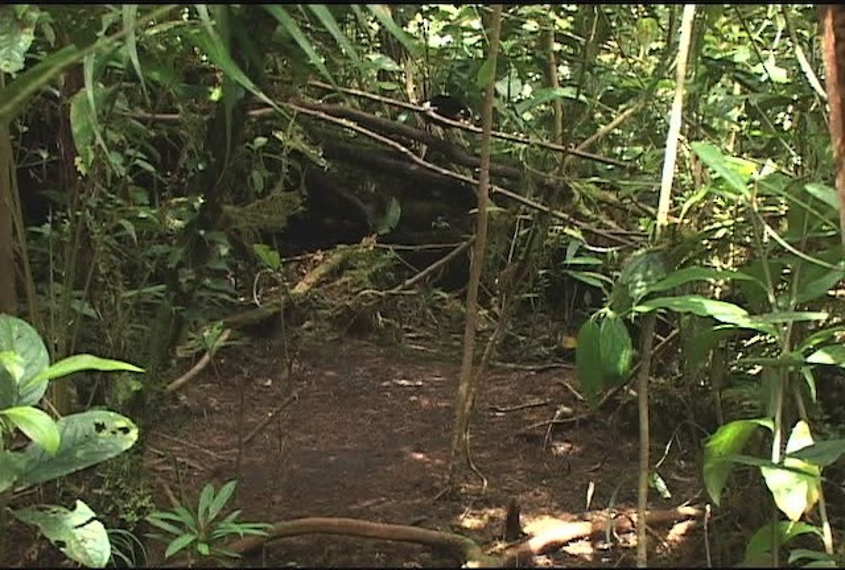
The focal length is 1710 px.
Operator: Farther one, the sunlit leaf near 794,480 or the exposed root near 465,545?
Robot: the exposed root
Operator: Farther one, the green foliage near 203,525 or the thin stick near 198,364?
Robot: the thin stick
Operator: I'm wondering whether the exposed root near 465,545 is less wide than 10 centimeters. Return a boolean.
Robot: true
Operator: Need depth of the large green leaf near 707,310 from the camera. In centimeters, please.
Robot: about 302.7 centimeters
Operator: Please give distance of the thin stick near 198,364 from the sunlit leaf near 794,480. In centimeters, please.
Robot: about 197.5 centimeters
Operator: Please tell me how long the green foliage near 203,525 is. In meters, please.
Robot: about 0.233 meters
